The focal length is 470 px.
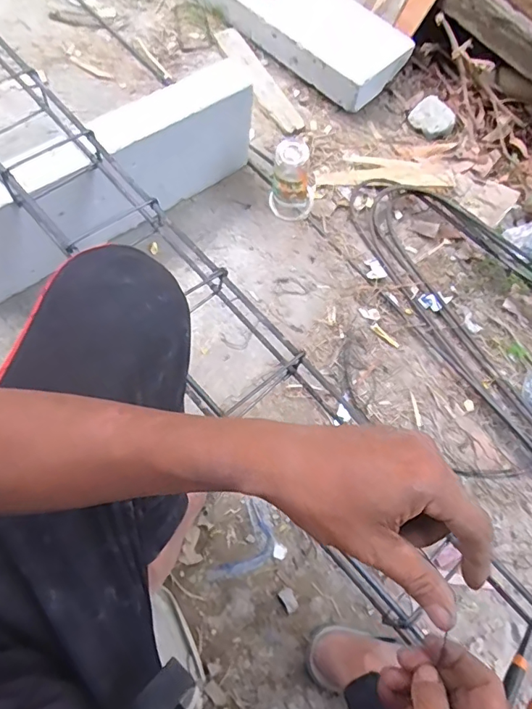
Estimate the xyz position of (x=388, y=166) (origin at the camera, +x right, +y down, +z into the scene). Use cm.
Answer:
(26.8, -41.2, 103.7)

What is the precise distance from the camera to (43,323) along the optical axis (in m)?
0.352

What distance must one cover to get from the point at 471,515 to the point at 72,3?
1416mm

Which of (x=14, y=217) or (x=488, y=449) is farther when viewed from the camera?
(x=488, y=449)

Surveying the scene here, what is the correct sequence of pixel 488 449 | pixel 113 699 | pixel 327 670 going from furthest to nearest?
1. pixel 488 449
2. pixel 327 670
3. pixel 113 699

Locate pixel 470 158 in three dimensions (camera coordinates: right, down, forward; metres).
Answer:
(0.462, -0.443, 1.069)

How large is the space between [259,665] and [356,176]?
0.937 metres

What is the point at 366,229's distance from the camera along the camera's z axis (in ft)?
3.256

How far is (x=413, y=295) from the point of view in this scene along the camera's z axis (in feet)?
3.085

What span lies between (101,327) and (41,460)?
0.344 ft

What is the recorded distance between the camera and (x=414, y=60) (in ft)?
3.775

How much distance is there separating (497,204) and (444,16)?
0.455 meters

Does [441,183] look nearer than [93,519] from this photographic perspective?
No

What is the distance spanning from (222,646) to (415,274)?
744mm

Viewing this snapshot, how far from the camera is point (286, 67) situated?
3.656 feet

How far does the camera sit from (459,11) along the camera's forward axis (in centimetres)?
104.8

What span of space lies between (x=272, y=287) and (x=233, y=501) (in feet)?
1.305

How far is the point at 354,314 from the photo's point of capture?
35.54 inches

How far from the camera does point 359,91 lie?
1.038 metres

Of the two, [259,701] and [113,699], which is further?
[259,701]

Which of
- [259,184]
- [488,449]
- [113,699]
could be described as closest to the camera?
[113,699]

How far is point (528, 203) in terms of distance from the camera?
1.021 m

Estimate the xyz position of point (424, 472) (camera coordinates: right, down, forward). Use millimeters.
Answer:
(87, 65, 260)
